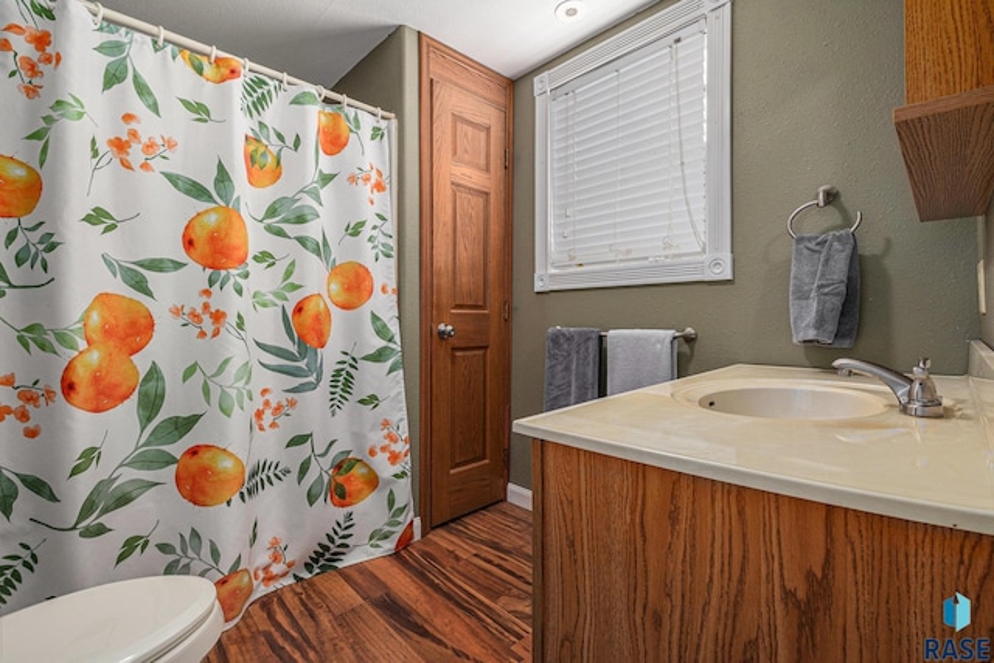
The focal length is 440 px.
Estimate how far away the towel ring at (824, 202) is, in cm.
132.0
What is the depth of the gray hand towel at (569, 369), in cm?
186.1
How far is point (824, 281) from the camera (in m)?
1.262
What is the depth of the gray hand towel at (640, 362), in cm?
164.2
